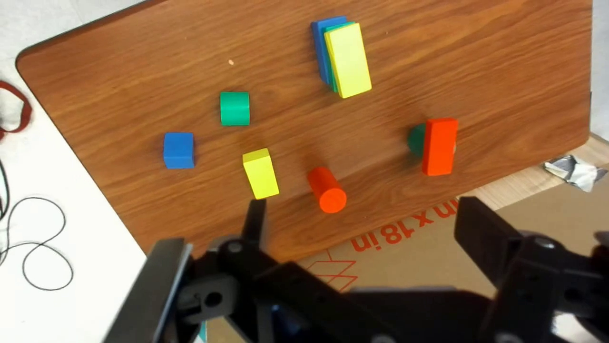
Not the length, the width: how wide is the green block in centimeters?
2.9
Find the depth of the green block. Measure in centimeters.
34.7
